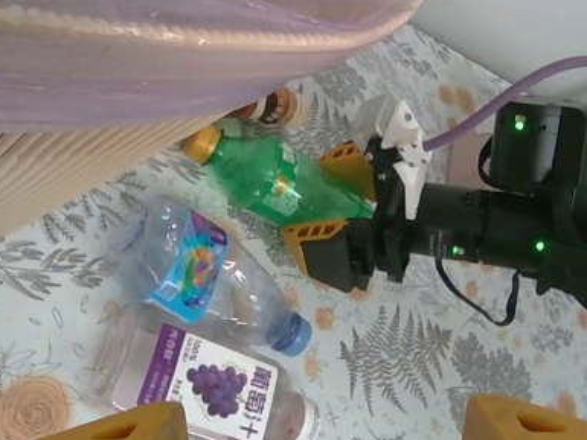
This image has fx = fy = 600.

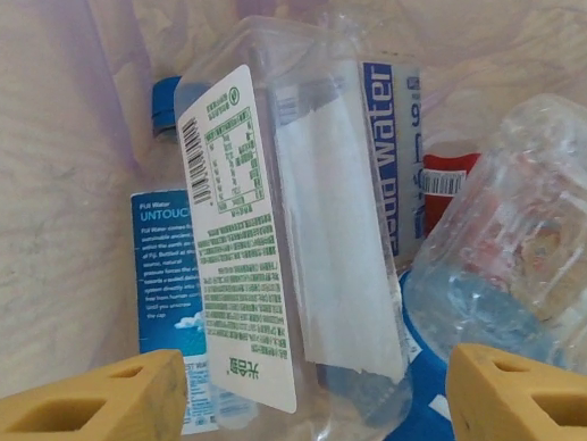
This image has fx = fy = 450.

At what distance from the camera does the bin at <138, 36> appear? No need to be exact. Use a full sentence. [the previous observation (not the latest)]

The bin at <138, 36> appears at a camera distance of 0.11 metres.

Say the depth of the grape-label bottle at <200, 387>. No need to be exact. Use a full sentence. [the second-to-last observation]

Relative to the camera, the grape-label bottle at <200, 387> sits at a depth of 0.38 metres.

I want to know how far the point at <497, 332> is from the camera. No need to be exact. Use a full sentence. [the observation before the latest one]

The image puts the point at <497, 332> at a depth of 0.67 metres.

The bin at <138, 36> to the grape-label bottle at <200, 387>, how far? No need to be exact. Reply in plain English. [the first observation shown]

Straight-line distance, the bin at <138, 36> to the grape-label bottle at <200, 387>: 0.31 metres.

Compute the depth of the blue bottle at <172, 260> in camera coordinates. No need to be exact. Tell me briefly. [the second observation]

The depth of the blue bottle at <172, 260> is 0.17 metres.

